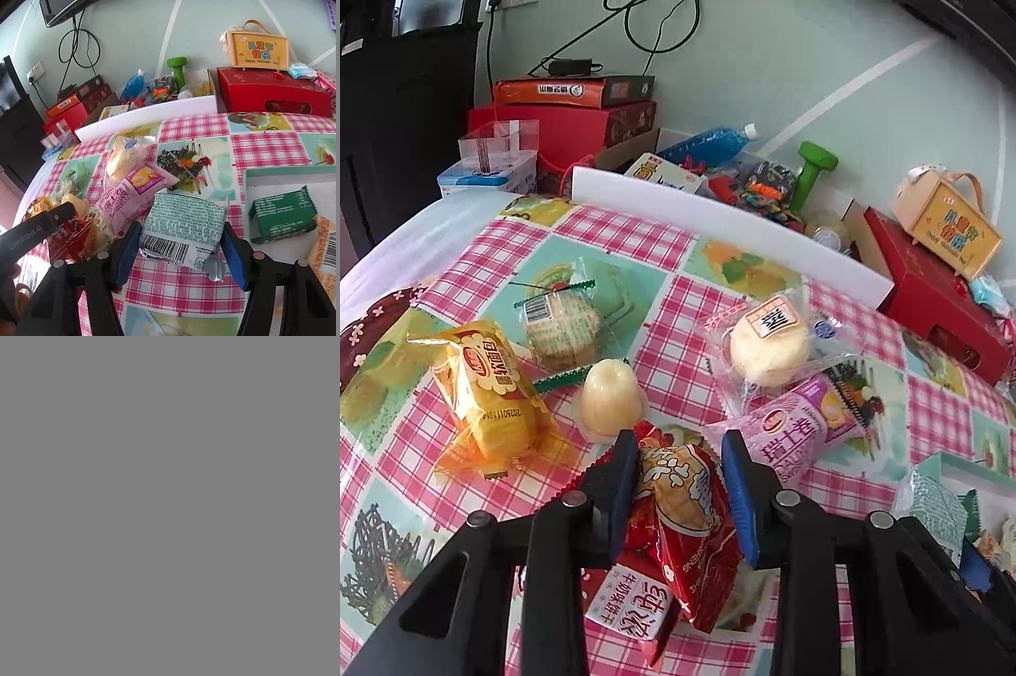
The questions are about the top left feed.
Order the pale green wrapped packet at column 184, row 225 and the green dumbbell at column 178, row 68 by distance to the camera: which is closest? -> The pale green wrapped packet is the nearer one.
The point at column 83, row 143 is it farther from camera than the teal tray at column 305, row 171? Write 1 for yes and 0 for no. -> 1
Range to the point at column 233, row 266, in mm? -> Close to 71 mm.
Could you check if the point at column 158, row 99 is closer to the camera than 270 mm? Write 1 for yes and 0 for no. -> 0
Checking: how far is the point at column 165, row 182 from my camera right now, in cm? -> Roughly 19.6 cm.
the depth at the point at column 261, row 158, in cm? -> 20.4 cm, roughly.
